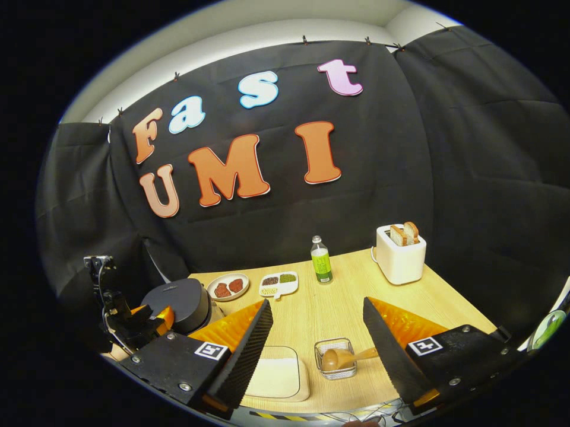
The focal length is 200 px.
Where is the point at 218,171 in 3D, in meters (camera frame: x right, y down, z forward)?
(-0.319, -0.223, 0.844)

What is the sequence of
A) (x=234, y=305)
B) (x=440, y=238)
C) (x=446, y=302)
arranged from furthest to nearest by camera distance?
(x=440, y=238)
(x=234, y=305)
(x=446, y=302)

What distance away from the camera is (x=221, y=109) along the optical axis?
0.759 m

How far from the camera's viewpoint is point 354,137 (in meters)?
0.738

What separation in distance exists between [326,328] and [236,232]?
66.3cm

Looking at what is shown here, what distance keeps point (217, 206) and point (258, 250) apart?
0.326 meters

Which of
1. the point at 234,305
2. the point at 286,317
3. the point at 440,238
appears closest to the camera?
the point at 286,317

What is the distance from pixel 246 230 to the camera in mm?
920

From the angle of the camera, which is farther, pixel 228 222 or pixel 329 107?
pixel 228 222

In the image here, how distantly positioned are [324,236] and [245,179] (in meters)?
0.479

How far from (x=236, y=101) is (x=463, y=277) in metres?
1.498

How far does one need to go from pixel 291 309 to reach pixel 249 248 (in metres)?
0.472

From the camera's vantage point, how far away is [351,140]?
74.4cm

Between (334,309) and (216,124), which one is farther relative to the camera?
(216,124)

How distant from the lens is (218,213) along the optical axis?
2.988ft

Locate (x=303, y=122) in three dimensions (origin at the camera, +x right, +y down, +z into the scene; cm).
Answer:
(6.6, -45.9, 74.9)

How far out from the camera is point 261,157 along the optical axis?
811mm

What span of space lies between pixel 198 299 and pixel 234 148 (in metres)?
0.706

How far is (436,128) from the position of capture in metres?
0.602

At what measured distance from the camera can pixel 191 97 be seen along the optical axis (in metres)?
0.740

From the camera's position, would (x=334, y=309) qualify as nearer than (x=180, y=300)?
No

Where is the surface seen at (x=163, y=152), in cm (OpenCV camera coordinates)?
(-68.6, -37.9, 83.8)

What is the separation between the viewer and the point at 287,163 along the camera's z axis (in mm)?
807
